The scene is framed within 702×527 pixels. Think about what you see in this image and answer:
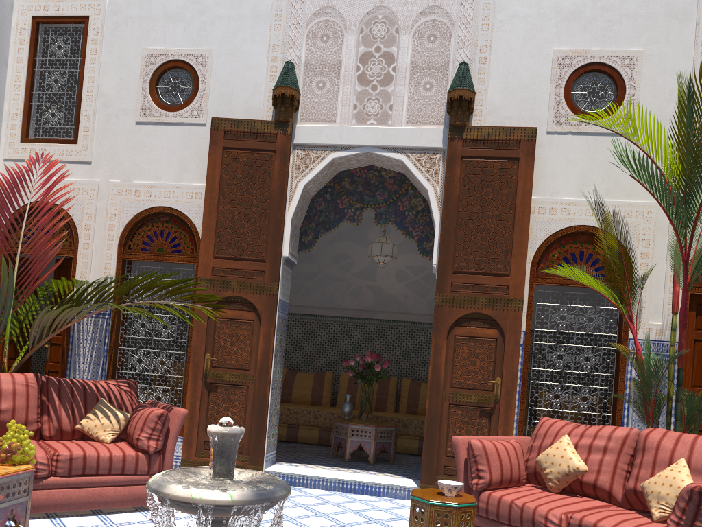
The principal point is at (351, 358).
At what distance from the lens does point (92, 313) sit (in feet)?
11.3

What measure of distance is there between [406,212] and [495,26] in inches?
53.1

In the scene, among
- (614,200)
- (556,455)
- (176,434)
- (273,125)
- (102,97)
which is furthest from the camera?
(102,97)

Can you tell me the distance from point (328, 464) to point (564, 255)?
2.31 metres

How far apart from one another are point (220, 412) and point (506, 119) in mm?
2785

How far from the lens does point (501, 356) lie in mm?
3937

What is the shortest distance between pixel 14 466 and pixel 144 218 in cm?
242

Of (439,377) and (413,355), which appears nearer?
(439,377)

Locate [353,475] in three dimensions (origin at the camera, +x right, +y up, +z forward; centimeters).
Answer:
(2, -83, 425)

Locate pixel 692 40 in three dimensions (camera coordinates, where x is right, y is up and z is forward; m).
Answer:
(2.21, 2.05, 3.88)

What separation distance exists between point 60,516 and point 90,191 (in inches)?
99.9

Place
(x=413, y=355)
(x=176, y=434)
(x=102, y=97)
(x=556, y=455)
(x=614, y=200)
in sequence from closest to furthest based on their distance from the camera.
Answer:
(x=556, y=455), (x=176, y=434), (x=614, y=200), (x=102, y=97), (x=413, y=355)

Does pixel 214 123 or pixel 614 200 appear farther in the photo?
pixel 214 123

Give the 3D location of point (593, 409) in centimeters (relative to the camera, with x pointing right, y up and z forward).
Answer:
(237, -50, 587)

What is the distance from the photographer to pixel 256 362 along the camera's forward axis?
4.17 metres

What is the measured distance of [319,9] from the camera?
424 centimetres

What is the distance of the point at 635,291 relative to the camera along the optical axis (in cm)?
335

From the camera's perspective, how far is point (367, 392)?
198 inches

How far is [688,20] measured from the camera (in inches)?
153

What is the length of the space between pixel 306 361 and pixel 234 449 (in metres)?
4.82

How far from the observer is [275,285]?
4.16 meters

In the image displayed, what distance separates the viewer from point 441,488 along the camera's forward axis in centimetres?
264

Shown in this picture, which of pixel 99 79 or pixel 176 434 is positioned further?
pixel 99 79
